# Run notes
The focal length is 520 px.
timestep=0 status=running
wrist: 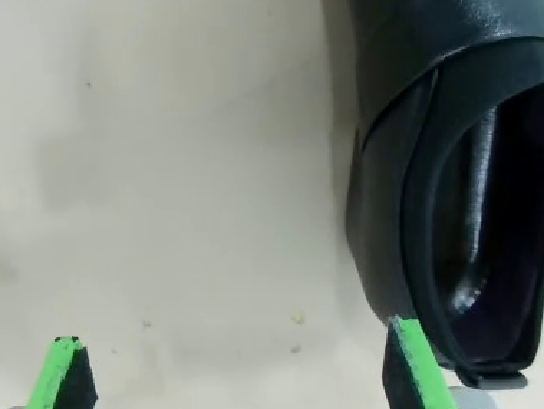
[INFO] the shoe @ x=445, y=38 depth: 127 millimetres
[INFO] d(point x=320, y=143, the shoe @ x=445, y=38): 100 millimetres
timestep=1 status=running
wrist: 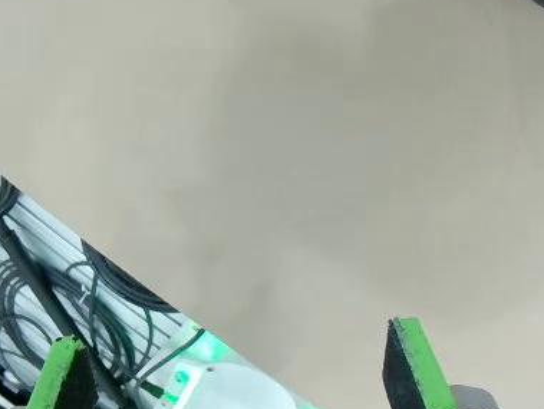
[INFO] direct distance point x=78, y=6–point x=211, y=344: 417 millimetres
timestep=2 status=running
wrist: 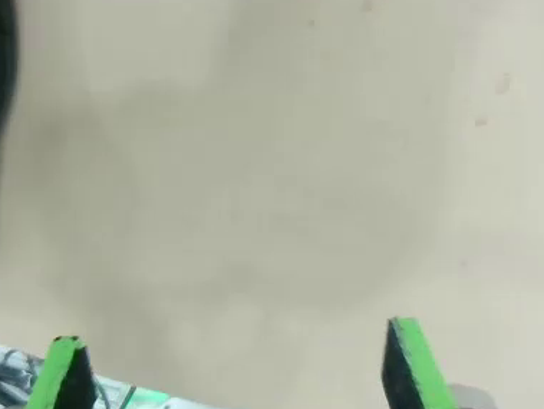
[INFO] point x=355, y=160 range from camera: 255 millimetres
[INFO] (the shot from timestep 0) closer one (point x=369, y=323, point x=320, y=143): point x=320, y=143
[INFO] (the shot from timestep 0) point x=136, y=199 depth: 220 millimetres
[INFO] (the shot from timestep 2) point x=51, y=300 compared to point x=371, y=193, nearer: point x=371, y=193
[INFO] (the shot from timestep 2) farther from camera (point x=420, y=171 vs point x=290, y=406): point x=290, y=406
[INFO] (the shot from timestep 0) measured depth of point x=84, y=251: 227 millimetres
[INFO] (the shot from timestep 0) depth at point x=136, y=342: 254 millimetres
